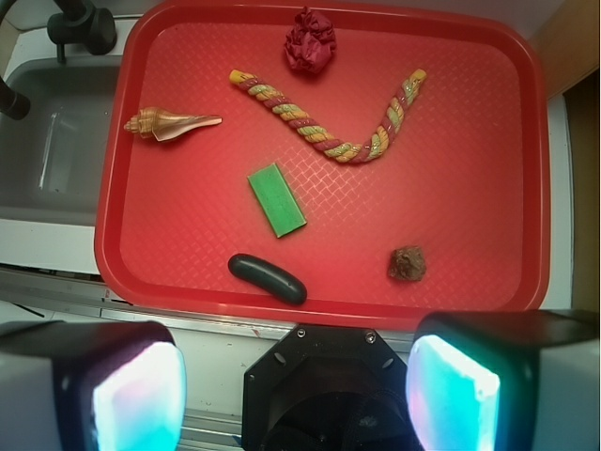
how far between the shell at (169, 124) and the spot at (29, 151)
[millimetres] 224 millimetres
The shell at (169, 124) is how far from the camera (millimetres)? 283 millimetres
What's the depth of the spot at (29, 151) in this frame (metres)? 0.360 metres
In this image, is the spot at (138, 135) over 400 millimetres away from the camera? no
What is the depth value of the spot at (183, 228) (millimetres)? 295 millimetres
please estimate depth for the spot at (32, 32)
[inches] 13.8 inches
